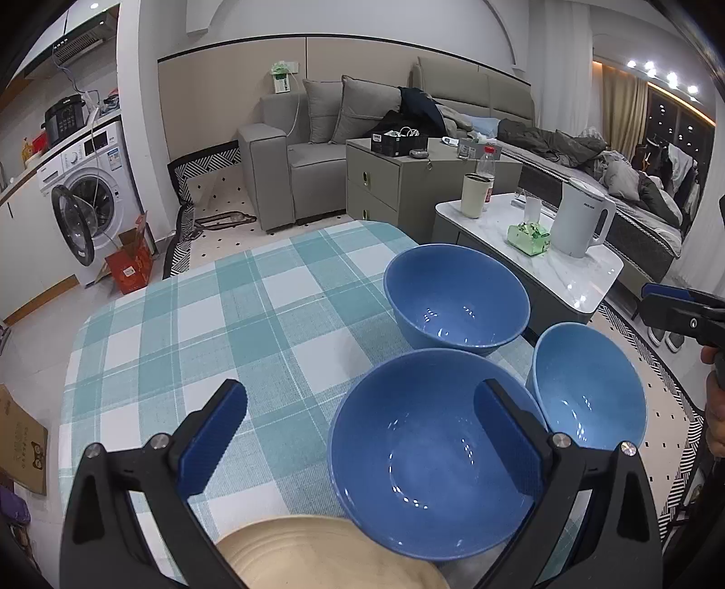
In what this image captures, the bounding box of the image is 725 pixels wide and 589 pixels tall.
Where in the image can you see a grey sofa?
(308, 172)

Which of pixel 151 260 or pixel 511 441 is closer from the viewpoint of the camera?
pixel 511 441

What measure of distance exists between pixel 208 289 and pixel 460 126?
1.770 metres

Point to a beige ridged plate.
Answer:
(326,552)

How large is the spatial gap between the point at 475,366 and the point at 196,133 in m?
2.082

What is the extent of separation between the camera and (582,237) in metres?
0.644

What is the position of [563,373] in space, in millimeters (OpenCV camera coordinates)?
(241, 86, 259)

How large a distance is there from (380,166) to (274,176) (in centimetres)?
57.8

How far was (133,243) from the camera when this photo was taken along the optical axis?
1.002 m

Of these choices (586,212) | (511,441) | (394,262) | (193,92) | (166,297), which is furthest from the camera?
(193,92)

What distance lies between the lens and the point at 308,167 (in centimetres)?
124.2

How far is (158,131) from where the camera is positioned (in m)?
1.127

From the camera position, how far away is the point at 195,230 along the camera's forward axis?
57.43 inches

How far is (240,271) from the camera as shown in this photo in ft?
1.463

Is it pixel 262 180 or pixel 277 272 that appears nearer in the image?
pixel 277 272

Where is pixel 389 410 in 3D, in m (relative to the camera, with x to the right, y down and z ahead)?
(0.025, 0.094, 0.226)

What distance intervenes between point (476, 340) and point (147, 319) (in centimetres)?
49.3

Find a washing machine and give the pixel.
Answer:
(86, 204)

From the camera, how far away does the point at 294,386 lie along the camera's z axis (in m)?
0.295

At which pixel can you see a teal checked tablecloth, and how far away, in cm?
[254,326], 35.7 cm

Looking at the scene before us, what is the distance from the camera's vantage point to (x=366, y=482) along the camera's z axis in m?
0.179
